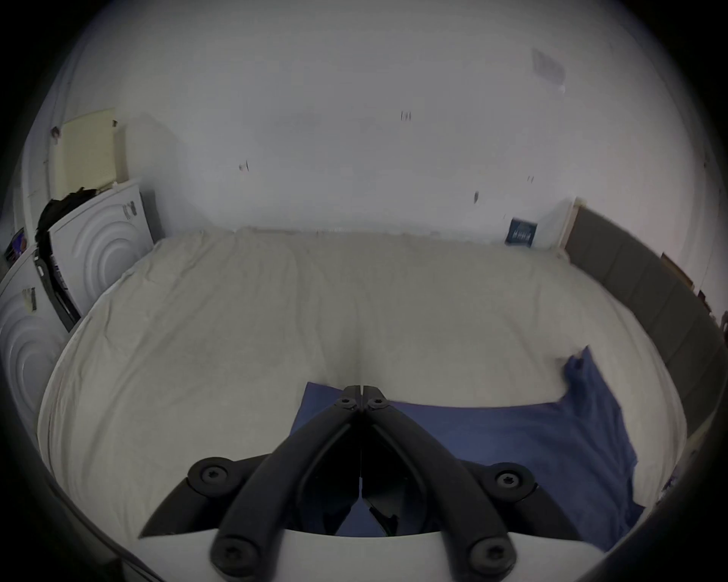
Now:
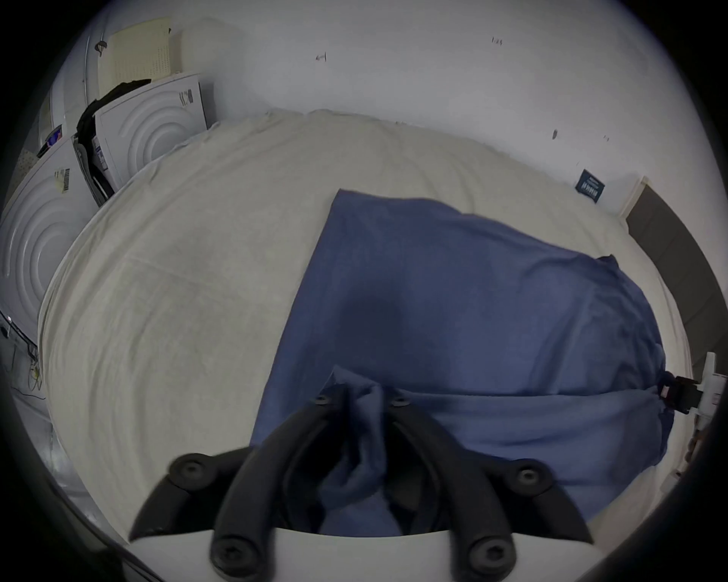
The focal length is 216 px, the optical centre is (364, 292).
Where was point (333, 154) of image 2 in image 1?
[243, 324]
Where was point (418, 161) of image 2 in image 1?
[318, 316]
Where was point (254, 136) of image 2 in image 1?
[185, 281]
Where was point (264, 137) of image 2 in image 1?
[192, 285]
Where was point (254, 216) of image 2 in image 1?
[191, 417]
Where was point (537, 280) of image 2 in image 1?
hidden
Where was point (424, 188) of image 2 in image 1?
[314, 367]
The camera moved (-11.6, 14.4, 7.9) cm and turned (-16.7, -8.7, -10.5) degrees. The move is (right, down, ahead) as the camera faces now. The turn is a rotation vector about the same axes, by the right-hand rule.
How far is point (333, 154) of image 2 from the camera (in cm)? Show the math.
Same point in image 1: (243, 324)
Lens distortion: too large to triangulate
Estimated depth ≈ 31.2 cm
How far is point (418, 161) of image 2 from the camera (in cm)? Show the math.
Same point in image 1: (318, 316)
Lens distortion: too large to triangulate
Estimated depth ≈ 32.3 cm
